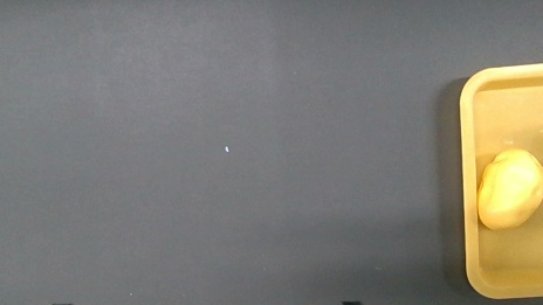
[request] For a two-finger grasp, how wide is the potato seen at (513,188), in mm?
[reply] 88 mm
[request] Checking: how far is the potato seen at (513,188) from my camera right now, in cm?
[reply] 48.6 cm
